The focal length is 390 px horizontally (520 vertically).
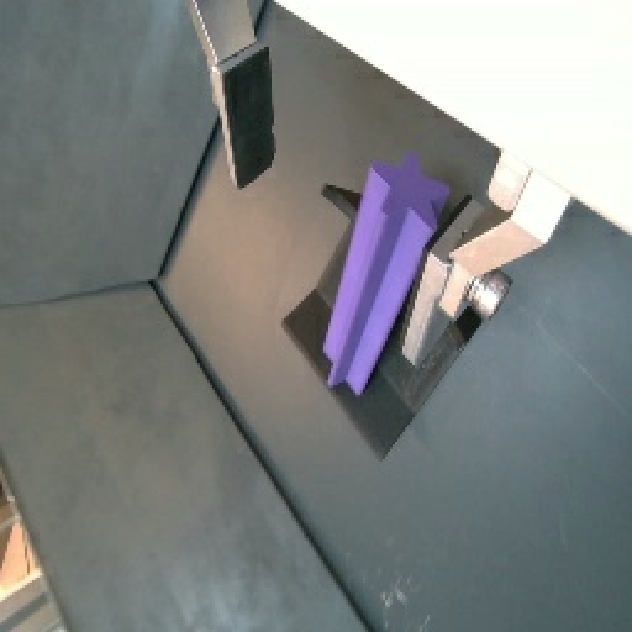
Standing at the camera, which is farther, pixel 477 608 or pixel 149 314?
pixel 149 314

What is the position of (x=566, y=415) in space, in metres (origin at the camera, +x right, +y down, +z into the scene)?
(0.178, 0.052, 0.264)

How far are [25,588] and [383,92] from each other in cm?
49.4

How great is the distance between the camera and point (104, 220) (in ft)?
1.387

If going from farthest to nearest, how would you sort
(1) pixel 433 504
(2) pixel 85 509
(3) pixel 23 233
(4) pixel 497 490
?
(3) pixel 23 233 → (2) pixel 85 509 → (1) pixel 433 504 → (4) pixel 497 490

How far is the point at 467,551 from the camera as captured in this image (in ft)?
1.006

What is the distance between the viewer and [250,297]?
0.397m

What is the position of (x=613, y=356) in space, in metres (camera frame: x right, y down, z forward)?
(0.198, 0.020, 0.248)

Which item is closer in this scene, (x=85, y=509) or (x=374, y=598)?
(x=374, y=598)

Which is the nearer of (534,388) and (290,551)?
(534,388)

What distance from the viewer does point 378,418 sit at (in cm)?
30.9

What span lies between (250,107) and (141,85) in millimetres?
281

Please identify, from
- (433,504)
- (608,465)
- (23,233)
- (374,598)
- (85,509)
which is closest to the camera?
(608,465)

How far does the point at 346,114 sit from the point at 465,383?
19.2 cm

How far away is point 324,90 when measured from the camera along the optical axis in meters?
0.335

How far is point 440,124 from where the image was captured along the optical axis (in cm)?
29.0

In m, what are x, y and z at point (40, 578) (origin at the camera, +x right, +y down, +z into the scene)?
(-0.258, 0.190, 0.368)

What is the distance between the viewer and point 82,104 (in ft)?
1.222

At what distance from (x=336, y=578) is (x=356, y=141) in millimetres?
306

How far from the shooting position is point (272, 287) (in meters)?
0.382

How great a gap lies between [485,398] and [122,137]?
38.3 centimetres

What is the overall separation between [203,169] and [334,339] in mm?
217

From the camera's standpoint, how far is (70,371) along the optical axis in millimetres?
429
